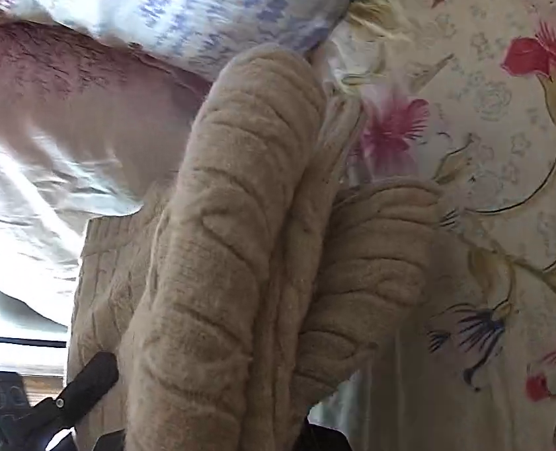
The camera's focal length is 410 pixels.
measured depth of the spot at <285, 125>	7.8cm
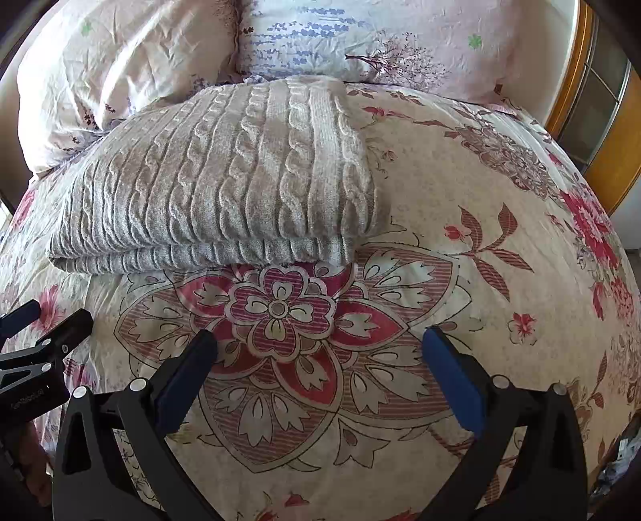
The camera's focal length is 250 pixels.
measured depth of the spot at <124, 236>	9.7cm
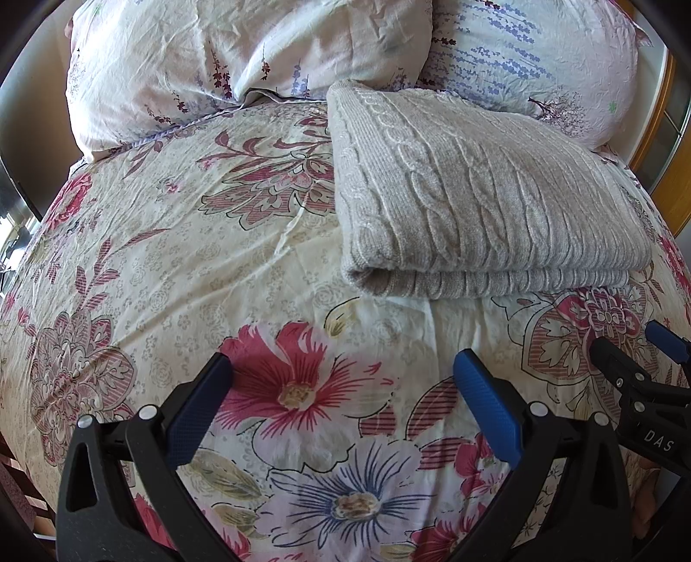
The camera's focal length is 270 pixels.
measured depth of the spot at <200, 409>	8.2cm
